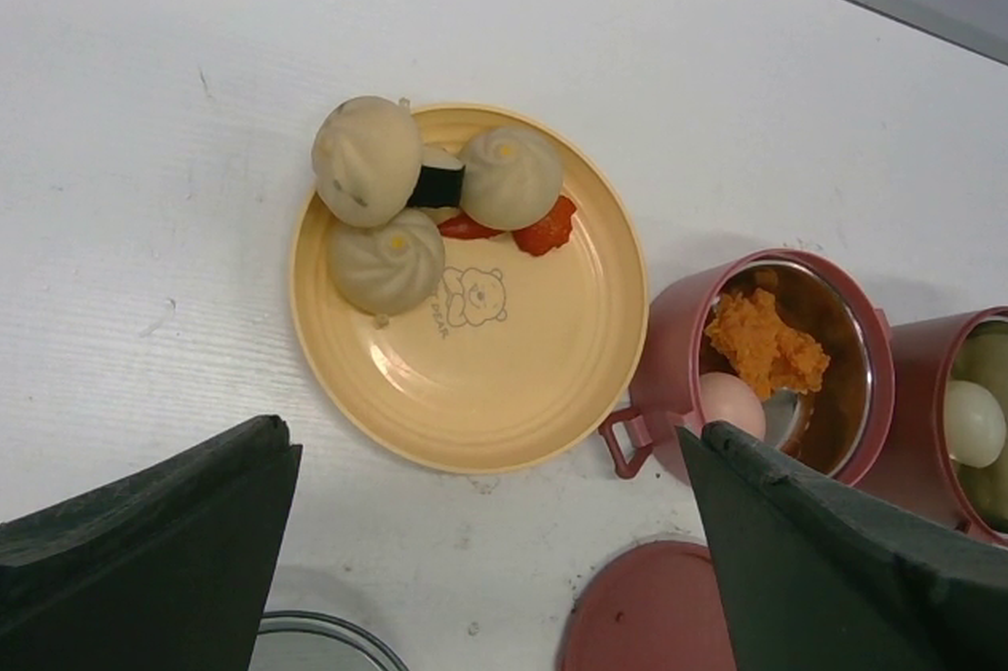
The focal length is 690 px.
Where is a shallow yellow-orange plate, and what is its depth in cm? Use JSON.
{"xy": [514, 362], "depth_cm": 39.3}
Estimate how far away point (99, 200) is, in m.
0.330
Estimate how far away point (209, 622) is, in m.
0.109
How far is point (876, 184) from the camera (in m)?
0.516
